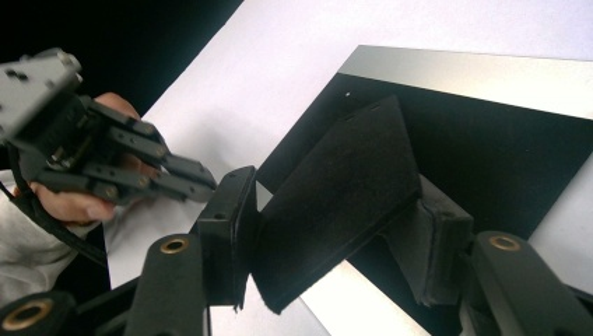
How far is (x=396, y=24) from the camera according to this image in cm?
22.8

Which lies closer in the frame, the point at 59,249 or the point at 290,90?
the point at 290,90

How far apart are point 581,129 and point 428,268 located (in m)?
0.10

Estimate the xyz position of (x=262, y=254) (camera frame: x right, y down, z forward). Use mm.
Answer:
(-10, 25, 87)

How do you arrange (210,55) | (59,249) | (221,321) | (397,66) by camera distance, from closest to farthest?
(221,321) → (397,66) → (59,249) → (210,55)

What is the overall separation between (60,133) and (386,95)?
207mm

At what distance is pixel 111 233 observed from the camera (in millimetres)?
316

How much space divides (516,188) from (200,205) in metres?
0.21

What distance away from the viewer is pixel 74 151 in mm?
206

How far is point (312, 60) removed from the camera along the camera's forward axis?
0.27 metres

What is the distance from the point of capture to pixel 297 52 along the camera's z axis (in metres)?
0.29

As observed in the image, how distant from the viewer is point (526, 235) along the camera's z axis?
0.11 metres

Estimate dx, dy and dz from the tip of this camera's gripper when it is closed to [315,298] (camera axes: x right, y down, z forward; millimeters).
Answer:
(1, 57, 35)

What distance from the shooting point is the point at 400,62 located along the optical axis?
203mm

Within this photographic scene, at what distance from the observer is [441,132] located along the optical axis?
156mm

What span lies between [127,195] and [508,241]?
0.22 m

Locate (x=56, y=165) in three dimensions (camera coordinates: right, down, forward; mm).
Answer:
(-162, -1, 204)

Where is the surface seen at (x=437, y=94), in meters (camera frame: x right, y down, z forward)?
(0.079, -0.041, 0.170)

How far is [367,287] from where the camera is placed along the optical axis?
13.6 centimetres

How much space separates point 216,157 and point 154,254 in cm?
21.8

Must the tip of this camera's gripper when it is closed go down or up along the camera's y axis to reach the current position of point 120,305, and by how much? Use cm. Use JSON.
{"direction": "down", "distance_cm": 2.2}

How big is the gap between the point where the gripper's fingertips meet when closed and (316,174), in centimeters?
0.8

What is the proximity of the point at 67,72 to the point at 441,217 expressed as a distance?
20.1cm

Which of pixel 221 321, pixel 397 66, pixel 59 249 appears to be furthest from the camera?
pixel 59 249

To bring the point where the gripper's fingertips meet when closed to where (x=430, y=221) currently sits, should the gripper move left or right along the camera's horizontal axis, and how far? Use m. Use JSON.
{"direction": "right", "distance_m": 0.022}

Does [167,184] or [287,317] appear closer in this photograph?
[287,317]

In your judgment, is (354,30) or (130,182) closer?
(130,182)
